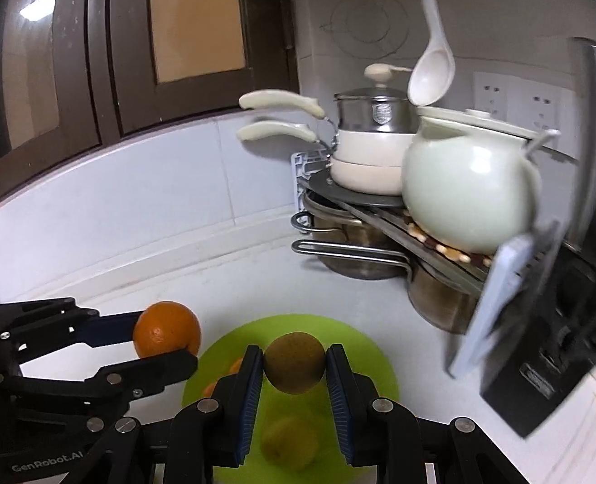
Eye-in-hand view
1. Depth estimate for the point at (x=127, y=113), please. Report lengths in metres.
The depth is 0.404 m.
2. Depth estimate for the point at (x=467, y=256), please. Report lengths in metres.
The depth is 0.229 m.
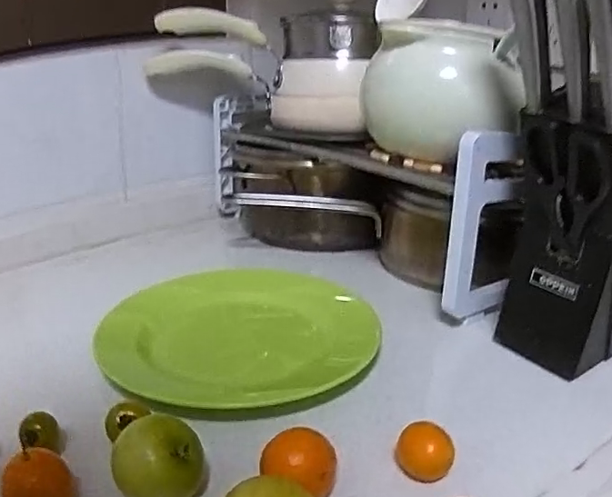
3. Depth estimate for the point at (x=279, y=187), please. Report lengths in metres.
The depth is 0.616 m.
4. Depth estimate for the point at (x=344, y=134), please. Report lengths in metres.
The depth is 0.593 m.
